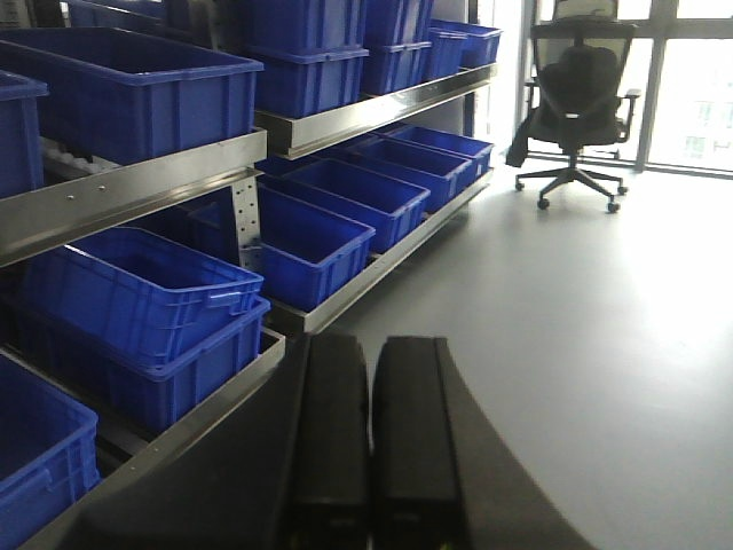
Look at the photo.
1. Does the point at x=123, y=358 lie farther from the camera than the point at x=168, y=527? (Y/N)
Y.
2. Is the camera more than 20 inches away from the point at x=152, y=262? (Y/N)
Y.
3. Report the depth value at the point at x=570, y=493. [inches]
50.1 inches.
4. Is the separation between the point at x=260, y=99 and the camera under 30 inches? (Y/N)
N.
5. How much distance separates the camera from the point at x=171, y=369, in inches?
43.3 inches.
